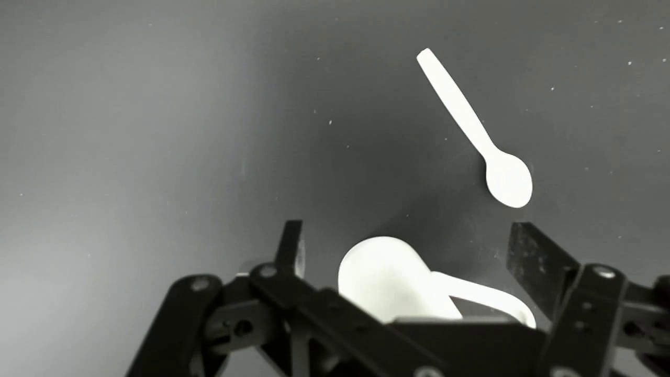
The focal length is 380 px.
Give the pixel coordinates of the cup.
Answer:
[390, 278]

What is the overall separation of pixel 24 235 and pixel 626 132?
0.457 metres

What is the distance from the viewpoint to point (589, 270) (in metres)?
0.117

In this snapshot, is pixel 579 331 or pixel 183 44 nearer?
pixel 579 331

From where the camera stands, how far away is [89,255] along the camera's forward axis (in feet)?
0.957

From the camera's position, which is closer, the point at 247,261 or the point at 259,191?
the point at 259,191

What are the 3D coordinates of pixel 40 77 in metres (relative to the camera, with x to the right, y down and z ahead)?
(-0.187, -0.071, 0.243)

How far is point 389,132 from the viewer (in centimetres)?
27.6

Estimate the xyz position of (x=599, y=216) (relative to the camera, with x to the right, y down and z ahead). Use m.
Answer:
(0.218, 0.022, 0.319)

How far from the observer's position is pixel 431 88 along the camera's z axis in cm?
26.8

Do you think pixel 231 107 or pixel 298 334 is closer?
pixel 298 334

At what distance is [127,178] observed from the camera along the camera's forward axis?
0.272m

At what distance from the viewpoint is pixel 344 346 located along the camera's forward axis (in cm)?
8.0

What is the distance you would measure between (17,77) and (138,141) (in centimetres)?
7.8

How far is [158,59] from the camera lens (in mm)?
245

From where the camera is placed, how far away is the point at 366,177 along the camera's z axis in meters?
0.288

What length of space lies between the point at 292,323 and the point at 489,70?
23.8 cm

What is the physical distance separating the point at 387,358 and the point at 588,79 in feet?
0.942
